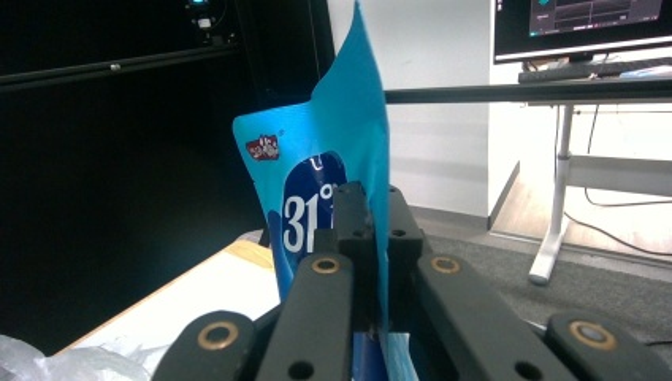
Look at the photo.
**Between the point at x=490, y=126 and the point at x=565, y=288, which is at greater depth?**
The point at x=490, y=126

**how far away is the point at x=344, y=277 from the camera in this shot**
0.07 m

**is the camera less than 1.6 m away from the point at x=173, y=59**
Yes

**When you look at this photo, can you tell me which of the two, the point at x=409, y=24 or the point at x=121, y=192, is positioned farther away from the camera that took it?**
The point at x=409, y=24

